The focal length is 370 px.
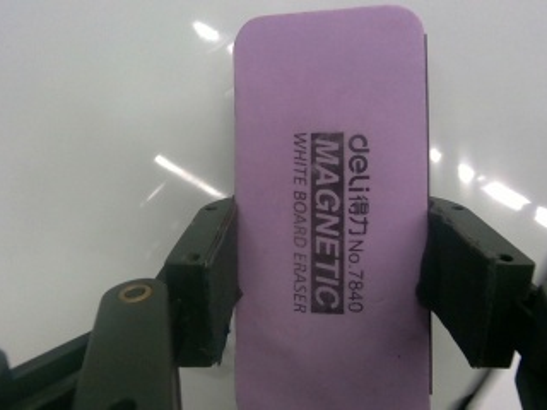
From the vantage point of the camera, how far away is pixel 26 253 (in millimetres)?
192

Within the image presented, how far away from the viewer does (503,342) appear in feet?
0.223

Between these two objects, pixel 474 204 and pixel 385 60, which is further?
pixel 474 204

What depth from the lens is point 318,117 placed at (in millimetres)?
96

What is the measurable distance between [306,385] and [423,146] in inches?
2.73

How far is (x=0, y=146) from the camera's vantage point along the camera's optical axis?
194 mm

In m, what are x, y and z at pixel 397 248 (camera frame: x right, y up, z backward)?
(0.032, -0.011, -0.093)

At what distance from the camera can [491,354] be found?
69 mm

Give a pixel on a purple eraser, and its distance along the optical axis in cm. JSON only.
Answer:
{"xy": [332, 197], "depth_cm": 9.7}

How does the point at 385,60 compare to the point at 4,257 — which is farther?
the point at 4,257

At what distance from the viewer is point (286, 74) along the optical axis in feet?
0.323

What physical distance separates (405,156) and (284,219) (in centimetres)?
3.5

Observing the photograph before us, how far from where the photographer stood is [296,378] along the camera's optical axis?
0.099m

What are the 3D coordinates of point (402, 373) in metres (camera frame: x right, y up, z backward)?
(0.033, -0.043, -0.093)

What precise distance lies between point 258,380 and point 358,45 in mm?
93

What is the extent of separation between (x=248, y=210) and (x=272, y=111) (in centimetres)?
2.7

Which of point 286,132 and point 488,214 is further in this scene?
point 488,214

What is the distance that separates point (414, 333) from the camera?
0.301ft
